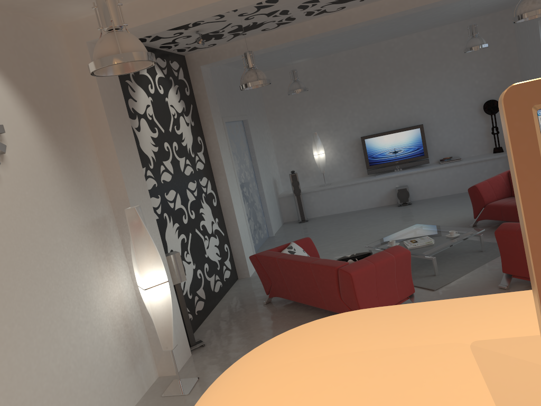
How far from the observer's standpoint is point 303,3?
17.7 ft

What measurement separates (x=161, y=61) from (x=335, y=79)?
545 cm

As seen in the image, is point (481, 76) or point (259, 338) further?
point (481, 76)

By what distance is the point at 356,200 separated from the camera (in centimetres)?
1048

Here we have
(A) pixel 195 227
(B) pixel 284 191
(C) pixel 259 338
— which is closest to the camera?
(C) pixel 259 338

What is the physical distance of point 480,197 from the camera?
711 cm

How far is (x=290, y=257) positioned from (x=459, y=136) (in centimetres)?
669

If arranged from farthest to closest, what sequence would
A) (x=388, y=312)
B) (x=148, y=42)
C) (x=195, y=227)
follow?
(x=195, y=227) → (x=148, y=42) → (x=388, y=312)

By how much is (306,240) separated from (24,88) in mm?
3771

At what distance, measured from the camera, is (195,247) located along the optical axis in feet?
20.1

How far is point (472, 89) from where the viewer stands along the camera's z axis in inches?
396

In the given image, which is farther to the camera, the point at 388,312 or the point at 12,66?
the point at 12,66

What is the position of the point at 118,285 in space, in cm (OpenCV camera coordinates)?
(-143, 77, 438)

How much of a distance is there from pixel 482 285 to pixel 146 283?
3631mm

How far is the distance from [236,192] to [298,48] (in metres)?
3.10

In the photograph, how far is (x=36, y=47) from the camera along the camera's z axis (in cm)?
387

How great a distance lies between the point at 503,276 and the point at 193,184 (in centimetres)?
397

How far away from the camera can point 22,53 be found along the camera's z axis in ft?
12.2

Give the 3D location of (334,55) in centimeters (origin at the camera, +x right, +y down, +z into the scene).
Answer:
(144, -331, 1054)

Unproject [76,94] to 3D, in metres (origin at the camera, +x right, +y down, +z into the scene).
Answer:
(-1.77, -0.99, 4.28)

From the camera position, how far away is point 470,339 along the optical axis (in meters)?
0.86

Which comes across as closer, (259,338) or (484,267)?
(259,338)

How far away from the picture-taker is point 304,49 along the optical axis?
8.89 metres
